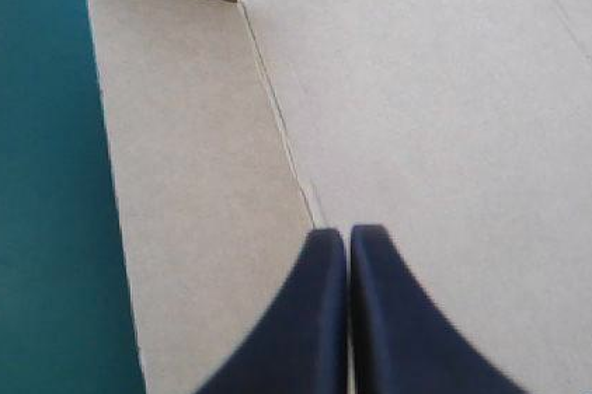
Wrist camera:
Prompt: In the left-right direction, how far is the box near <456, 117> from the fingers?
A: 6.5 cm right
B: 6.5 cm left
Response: A

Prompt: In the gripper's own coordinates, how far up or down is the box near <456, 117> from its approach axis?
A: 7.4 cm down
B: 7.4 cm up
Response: A

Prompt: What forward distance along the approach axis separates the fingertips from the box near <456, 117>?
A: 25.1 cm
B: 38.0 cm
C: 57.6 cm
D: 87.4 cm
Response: A

